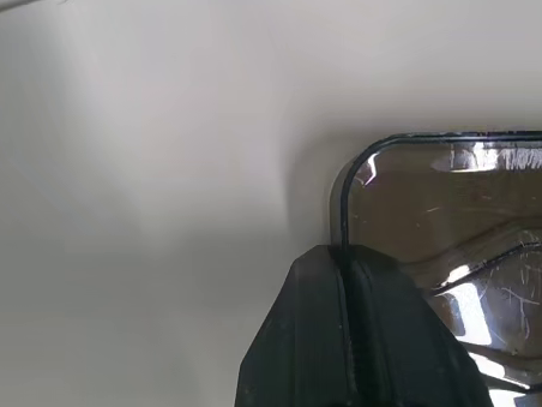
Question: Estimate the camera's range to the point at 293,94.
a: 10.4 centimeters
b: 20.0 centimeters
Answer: a

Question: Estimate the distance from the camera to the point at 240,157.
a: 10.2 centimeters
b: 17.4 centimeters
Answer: a

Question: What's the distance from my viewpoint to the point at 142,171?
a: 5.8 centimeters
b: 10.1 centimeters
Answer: b

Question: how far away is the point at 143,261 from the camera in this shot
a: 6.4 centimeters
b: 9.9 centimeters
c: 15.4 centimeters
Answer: b

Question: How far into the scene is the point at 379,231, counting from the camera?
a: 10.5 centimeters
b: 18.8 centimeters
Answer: a

